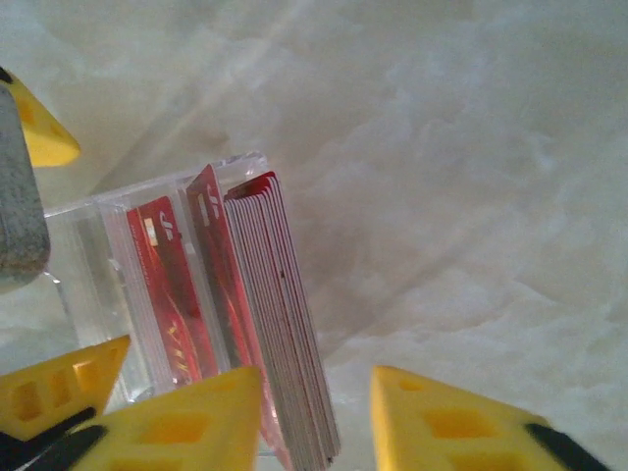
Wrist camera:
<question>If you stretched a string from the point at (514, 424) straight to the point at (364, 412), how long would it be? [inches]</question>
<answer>5.5 in.</answer>
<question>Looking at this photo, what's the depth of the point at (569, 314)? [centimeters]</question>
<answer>17.6 cm.</answer>
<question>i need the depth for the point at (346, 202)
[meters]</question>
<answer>0.179 m.</answer>
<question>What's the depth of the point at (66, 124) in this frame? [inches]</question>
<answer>7.4 in.</answer>
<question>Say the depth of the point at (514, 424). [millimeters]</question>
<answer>64 mm.</answer>
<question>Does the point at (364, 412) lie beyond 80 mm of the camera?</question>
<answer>Yes.</answer>
